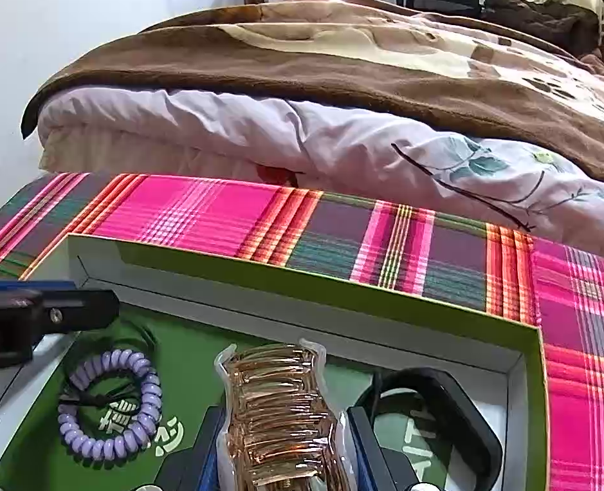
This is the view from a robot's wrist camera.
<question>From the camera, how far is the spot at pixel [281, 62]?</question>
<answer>Approx. 26.4 inches</answer>
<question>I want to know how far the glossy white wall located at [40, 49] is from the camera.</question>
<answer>Approx. 42.5 inches</answer>
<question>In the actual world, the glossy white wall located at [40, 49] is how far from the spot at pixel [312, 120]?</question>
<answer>Approx. 48.9 inches</answer>
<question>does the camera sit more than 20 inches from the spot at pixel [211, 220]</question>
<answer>No</answer>
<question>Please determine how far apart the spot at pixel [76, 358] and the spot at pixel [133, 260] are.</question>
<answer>Approx. 2.3 inches</answer>
